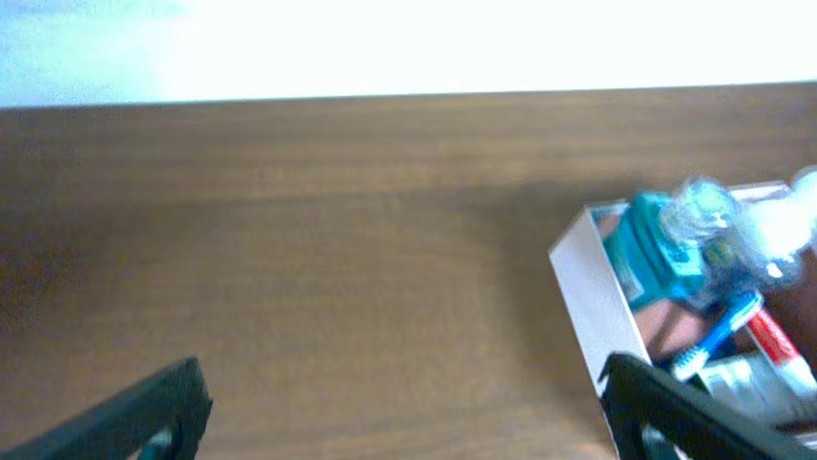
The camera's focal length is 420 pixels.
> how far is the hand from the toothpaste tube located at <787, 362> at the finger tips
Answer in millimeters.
407 mm.
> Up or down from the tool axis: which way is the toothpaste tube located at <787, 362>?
It's down in the gripper's frame.
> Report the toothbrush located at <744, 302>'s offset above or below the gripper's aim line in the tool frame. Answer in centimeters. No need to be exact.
It's 15 cm down in the gripper's frame.
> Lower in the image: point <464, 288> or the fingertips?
In the image, the fingertips appear lower than point <464, 288>.
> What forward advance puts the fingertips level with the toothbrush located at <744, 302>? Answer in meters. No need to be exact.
The toothbrush located at <744, 302> is 0.24 m ahead.
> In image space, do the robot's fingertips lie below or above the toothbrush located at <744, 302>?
In the 2D image, the robot's fingertips are below the toothbrush located at <744, 302>.
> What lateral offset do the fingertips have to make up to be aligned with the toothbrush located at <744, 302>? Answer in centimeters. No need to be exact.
Estimate: 30 cm to the right.
